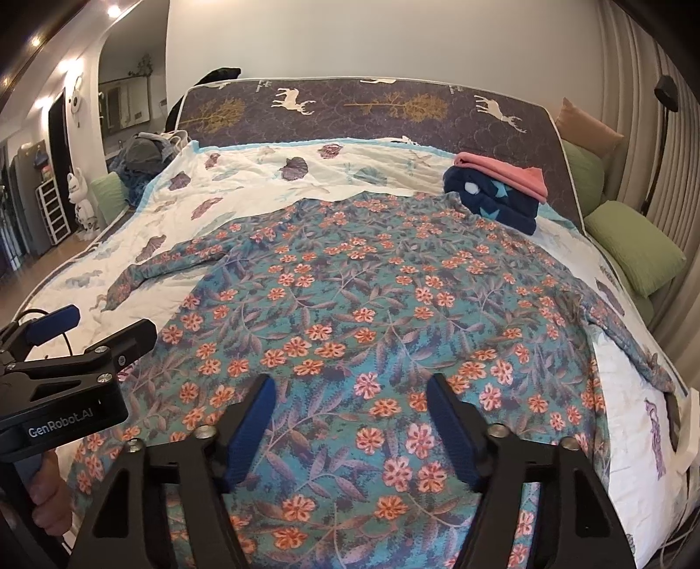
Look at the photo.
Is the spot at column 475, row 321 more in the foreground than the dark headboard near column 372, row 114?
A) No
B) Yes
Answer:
B
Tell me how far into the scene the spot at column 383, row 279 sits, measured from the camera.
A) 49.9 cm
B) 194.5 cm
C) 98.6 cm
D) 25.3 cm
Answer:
D
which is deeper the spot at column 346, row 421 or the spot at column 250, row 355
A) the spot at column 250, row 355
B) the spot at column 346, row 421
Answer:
A
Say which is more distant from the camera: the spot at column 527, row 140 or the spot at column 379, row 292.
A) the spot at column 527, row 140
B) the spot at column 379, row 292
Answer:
A
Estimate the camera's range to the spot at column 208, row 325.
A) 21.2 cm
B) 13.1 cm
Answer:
A
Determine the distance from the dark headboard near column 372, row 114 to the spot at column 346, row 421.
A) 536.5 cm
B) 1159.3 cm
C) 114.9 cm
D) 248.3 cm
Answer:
C
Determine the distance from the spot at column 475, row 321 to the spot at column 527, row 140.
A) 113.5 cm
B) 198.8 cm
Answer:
A
